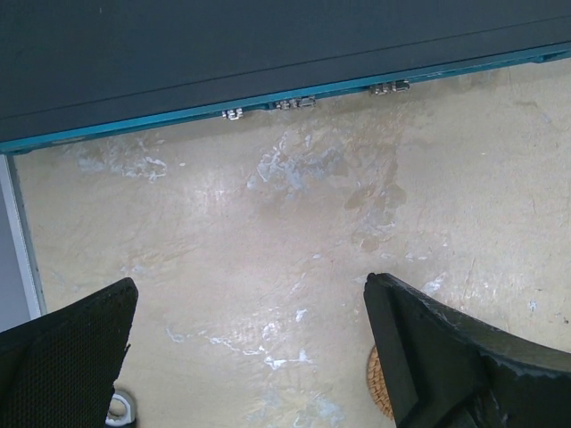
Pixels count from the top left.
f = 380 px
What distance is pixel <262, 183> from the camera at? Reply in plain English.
Its depth is about 31 centimeters.
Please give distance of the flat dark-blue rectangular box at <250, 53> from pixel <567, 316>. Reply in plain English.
About 33 centimeters apart.
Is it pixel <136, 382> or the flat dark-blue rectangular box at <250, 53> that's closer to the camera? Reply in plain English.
The flat dark-blue rectangular box at <250, 53> is in front.
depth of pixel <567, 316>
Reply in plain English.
It's 32 centimeters away.
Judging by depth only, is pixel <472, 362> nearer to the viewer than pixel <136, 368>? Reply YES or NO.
YES.
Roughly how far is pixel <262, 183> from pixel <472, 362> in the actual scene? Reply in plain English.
About 24 centimeters apart.
